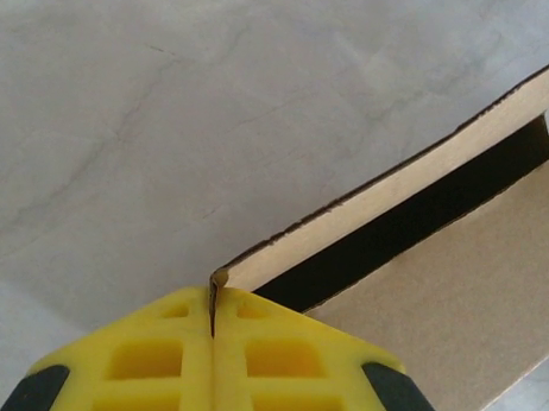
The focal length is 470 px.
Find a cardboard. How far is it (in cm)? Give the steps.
Position in the image: (475, 303)
Endpoints: (448, 227), (535, 364)
Span in the image = sqrt((535 - 448)**2 + (364 - 227)**2) = 162 px
True span ~ 4.5 cm
Distance = focal length * true span / span in the image = 470 * 4.5 / 162 = 13.1 cm
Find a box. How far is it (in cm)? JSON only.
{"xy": [455, 261], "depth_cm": 13.4}
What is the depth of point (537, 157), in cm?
15.4
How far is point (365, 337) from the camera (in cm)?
12.3
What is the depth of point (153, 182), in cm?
28.5
